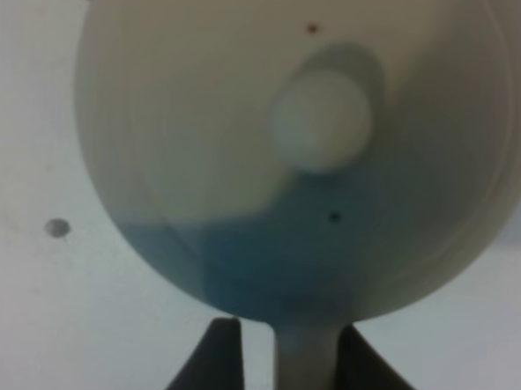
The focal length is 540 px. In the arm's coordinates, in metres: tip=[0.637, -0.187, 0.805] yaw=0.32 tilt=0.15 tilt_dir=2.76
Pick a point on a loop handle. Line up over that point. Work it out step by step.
Loop handle: pixel (306, 379)
Going straight down, the gripper lands at: (274, 264)
Offset right in the image ≈ 0.009 m
Offset up in the image ≈ 0.000 m
Image right, in the arm's axes = (cos(yaw), sin(yaw)) = (cos(0.32), sin(0.32)) = (0.949, 0.315)
Image up, in the arm's axes = (-sin(yaw), cos(yaw)) = (-0.315, 0.949)
Move = offset right × image right + offset up × image up = 0.009 × (0.949, 0.315) + 0.000 × (-0.315, 0.949) = (0.009, 0.003) m
Goal = tip + move = (0.637, -0.187) + (0.009, 0.003) = (0.646, -0.184) m
Distance to move = √(0.009² + 0.003²) = 0.009 m
Lined up to begin with (within 0.02 m)? 0.009 < 0.02, so yes
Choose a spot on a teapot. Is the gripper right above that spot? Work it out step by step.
Teapot: pixel (235, 124)
Going straight down, the gripper lands at: (274, 264)
Offset right in the image ≈ -0.012 m
Offset up in the image ≈ 0.041 m
Image right, in the arm's axes = (cos(yaw), sin(yaw)) = (cos(0.32), sin(0.32)) = (0.949, 0.315)
Image up, in the arm's axes = (-sin(yaw), cos(yaw)) = (-0.315, 0.949)
Move = offset right × image right + offset up × image up = -0.012 × (0.949, 0.315) + 0.041 × (-0.315, 0.949) = (-0.024, 0.035) m
Goal = tip + move = (0.637, -0.187) + (-0.024, 0.035) = (0.613, -0.152) m
Distance to move = √((-0.024)² + 0.035²) = 0.042 m
Lined up (within 0.02 m)? 0.042 ≥ 0.02, so no
